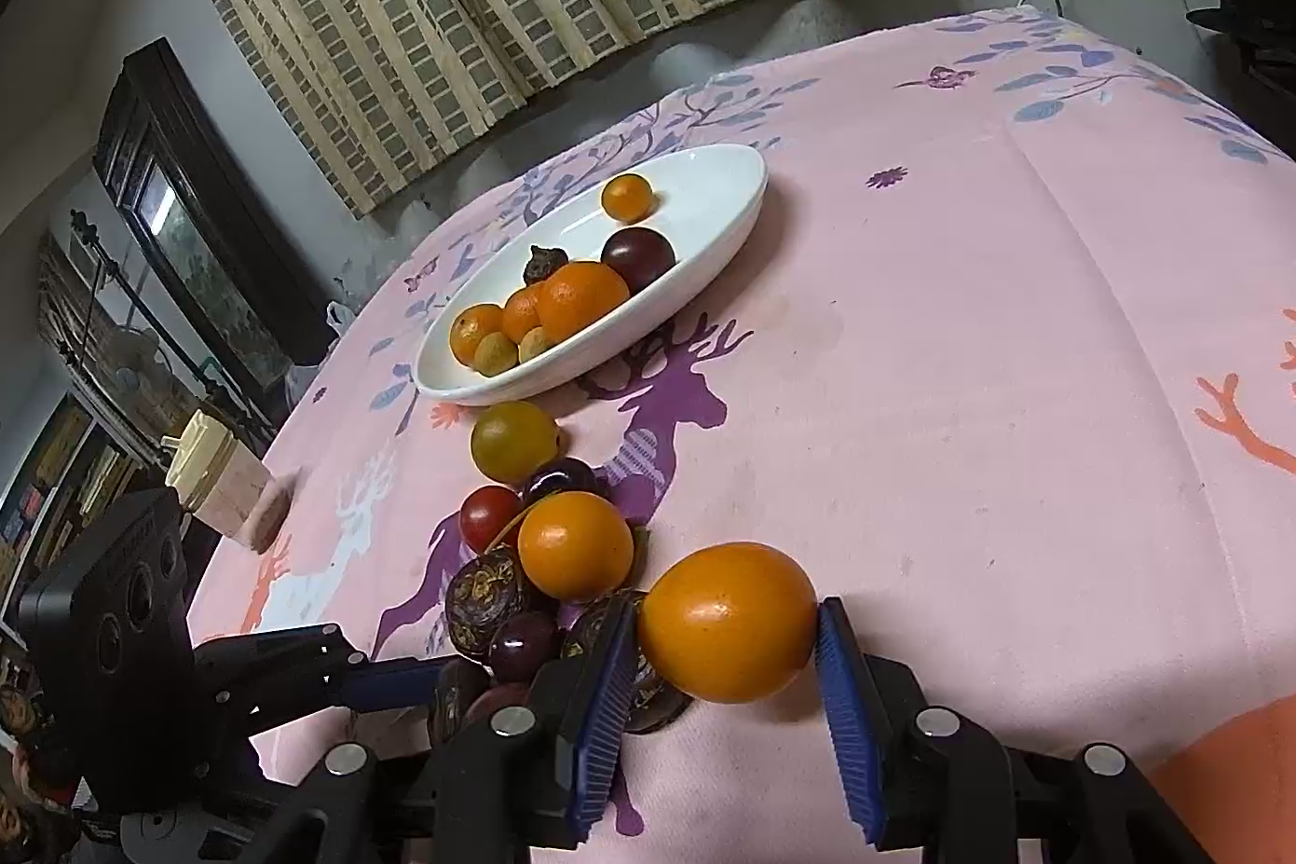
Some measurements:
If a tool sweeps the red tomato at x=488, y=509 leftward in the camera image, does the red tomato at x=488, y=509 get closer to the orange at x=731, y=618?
no

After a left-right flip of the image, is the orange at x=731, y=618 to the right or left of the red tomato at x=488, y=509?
left

